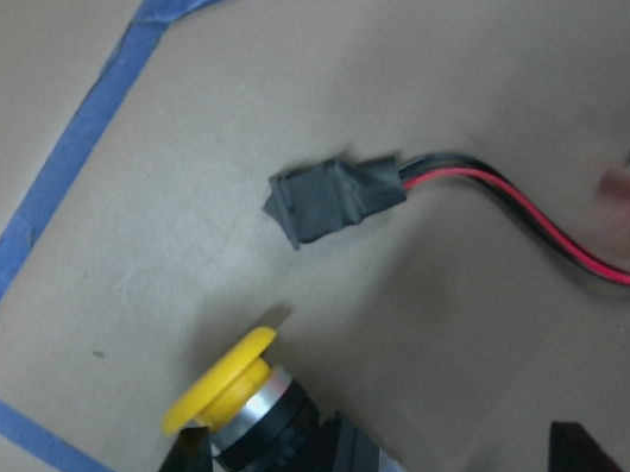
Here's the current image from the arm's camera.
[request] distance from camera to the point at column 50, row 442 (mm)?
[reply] Approx. 177 mm.
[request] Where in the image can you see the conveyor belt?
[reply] I'd need a view that shows the conveyor belt, and this one doesn't.
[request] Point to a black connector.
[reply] column 336, row 201
